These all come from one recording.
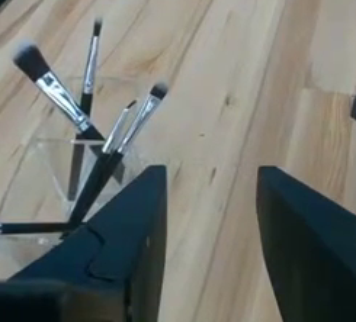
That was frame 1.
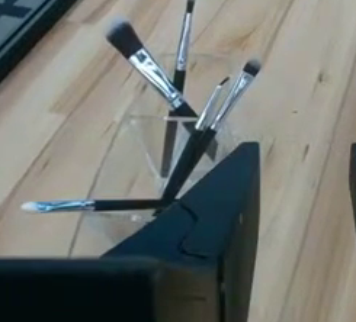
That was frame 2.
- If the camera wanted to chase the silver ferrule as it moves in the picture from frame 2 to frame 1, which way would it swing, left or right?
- Left.
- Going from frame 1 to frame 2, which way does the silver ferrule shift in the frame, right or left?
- Right.
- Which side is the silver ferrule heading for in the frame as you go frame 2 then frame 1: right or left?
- Left.
